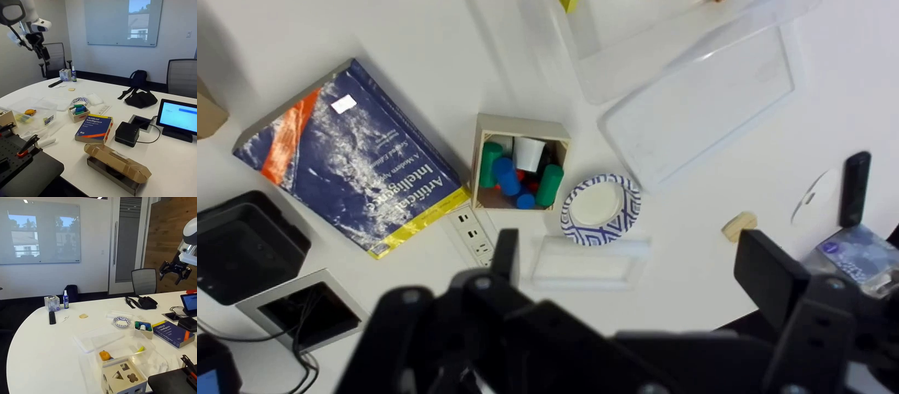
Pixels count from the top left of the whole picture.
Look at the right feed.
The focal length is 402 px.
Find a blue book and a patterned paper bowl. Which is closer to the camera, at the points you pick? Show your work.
Blue book: pixel (356, 153), depth ≈ 53.5 cm
Patterned paper bowl: pixel (600, 239), depth ≈ 77.0 cm
Compare the depths: 53.5 < 77.0
Answer: blue book
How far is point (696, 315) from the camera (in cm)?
104.4
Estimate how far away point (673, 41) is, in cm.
60.7
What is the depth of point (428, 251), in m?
0.708
